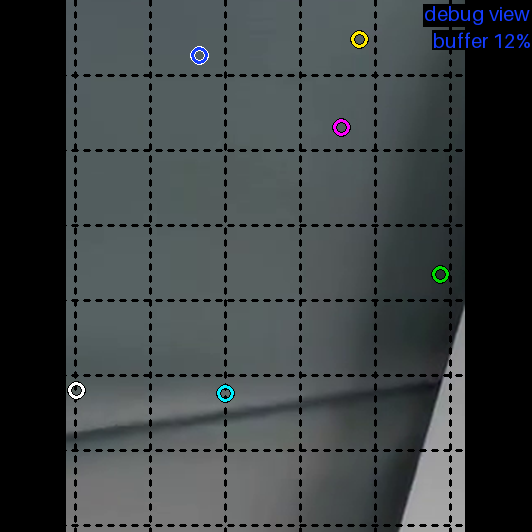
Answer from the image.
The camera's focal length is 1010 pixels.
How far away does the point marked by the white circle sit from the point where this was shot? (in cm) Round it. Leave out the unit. 47
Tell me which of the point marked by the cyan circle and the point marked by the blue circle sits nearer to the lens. point marked by the blue circle
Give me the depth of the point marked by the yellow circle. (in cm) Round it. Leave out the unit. 54
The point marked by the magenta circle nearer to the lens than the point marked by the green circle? Yes
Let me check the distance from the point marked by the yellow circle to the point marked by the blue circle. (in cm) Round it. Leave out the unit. 12
